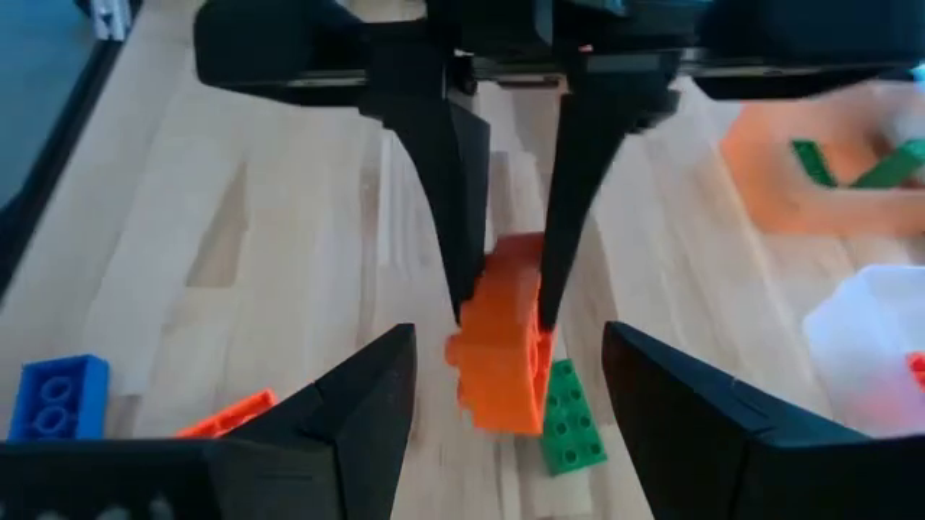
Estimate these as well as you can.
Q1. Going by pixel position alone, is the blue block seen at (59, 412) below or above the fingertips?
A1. below

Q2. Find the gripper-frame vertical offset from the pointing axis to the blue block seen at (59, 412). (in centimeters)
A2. down 10.6cm

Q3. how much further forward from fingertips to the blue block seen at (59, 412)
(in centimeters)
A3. 10.5cm

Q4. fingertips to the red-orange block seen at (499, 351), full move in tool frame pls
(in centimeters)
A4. left 0.3cm / down 1.8cm / forward 2.5cm

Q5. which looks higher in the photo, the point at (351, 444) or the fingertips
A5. the fingertips

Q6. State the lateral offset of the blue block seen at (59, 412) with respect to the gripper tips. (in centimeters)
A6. left 22.9cm

